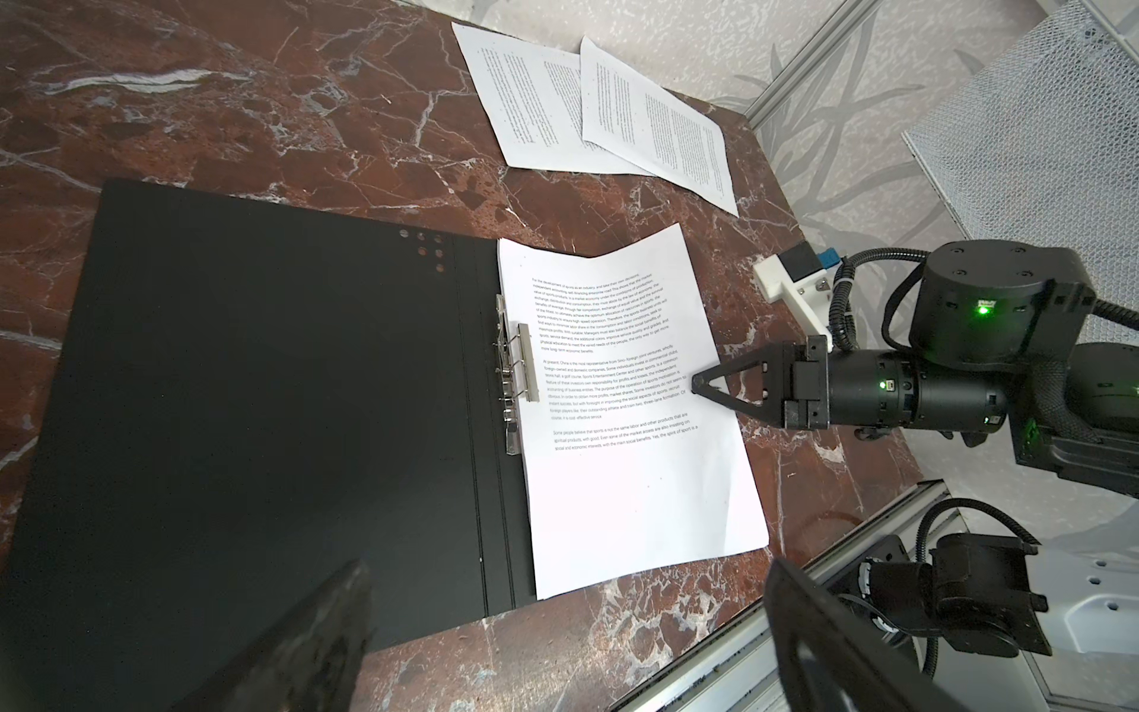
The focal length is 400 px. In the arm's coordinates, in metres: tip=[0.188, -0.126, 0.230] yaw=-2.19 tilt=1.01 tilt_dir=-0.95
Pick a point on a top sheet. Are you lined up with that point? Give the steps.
Top sheet: at (616, 369)
Where the gripper would land if lowered straight down: (413, 575)
Offset right in the image ~ 0.172 m
Offset up in the image ~ 0.173 m
Image right, in the arm's axes = (cos(yaw), sin(yaw)) = (cos(-2.19), sin(-2.19)) = (-0.580, -0.814)
Image up, in the arm's axes = (-sin(yaw), cos(yaw)) = (0.814, -0.580)
Move = offset right * image right + offset up * image up = 0.172 * (-0.580, -0.814) + 0.173 * (0.814, -0.580) = (0.041, -0.240) m
Target = tip + move = (0.188, -0.126) + (0.041, -0.240) = (0.229, -0.366) m
Distance to move = sqrt(0.041**2 + (-0.240)**2) = 0.243 m
Lined up (within 0.02 m)? 0.243 >= 0.02, so no
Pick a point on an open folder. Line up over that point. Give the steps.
Open folder: at (277, 369)
Where the gripper would land if lowered straight down: (413, 575)
Offset right in the image ~ -0.109 m
Offset up in the image ~ 0.120 m
Image right, in the arm's axes = (cos(yaw), sin(yaw)) = (cos(-2.19), sin(-2.19)) = (-0.580, -0.814)
Image up, in the arm's axes = (-sin(yaw), cos(yaw)) = (0.814, -0.580)
Move = offset right * image right + offset up * image up = -0.109 * (-0.580, -0.814) + 0.120 * (0.814, -0.580) = (0.161, 0.019) m
Target = tip + move = (0.188, -0.126) + (0.161, 0.019) = (0.349, -0.107) m
Distance to move = sqrt(0.161**2 + 0.019**2) = 0.162 m
Lined up before the move (within 0.02 m)? 0.162 >= 0.02, so no
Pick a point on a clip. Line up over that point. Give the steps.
Clip: at (515, 381)
Where the gripper would land if lowered straight down: (413, 575)
Offset right in the image ~ 0.061 m
Offset up in the image ~ 0.138 m
Image right, in the arm's axes = (cos(yaw), sin(yaw)) = (cos(-2.19), sin(-2.19)) = (-0.580, -0.814)
Image up, in the arm's axes = (-sin(yaw), cos(yaw)) = (0.814, -0.580)
Move = offset right * image right + offset up * image up = 0.061 * (-0.580, -0.814) + 0.138 * (0.814, -0.580) = (0.077, -0.130) m
Target = tip + move = (0.188, -0.126) + (0.077, -0.130) = (0.265, -0.256) m
Distance to move = sqrt(0.077**2 + (-0.130)**2) = 0.151 m
Lined up before the move (within 0.02 m)? 0.151 >= 0.02, so no
